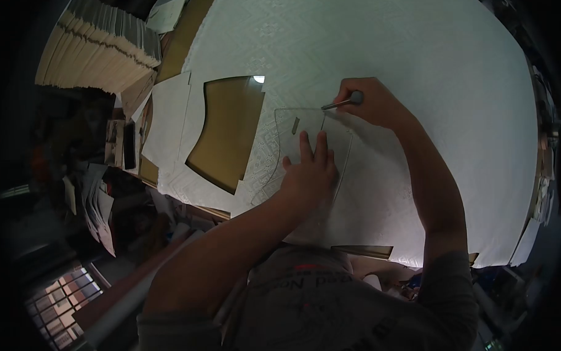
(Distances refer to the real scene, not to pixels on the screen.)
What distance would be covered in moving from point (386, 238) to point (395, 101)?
30.4 cm

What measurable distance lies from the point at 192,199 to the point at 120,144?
412 mm

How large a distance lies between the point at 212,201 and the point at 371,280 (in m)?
1.47

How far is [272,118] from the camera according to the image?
1.293ft

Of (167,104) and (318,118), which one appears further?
(167,104)

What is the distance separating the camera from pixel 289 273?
33.7 centimetres

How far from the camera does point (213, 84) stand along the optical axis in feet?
1.35

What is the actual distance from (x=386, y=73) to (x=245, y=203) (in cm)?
44.6

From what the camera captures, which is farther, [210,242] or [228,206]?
[228,206]

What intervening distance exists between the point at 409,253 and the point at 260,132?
0.48 meters

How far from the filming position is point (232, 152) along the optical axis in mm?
421

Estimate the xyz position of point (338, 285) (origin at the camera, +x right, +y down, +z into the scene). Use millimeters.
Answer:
(101, 195, 281)

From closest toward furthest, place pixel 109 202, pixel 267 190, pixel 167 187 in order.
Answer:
pixel 267 190, pixel 167 187, pixel 109 202

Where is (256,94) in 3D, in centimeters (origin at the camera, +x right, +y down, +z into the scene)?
(-5.5, -18.1, 39.3)

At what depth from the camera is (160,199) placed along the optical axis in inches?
61.40

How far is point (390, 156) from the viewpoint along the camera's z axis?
35.4 centimetres

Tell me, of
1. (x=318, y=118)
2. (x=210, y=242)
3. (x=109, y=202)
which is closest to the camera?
(x=210, y=242)

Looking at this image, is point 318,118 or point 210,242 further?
point 318,118

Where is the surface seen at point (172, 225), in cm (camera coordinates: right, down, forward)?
(-104.3, 49.1, 156.9)

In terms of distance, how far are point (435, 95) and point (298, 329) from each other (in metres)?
0.56

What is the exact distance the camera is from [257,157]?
41.1 centimetres

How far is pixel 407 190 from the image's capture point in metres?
0.36

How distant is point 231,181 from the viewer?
428 mm
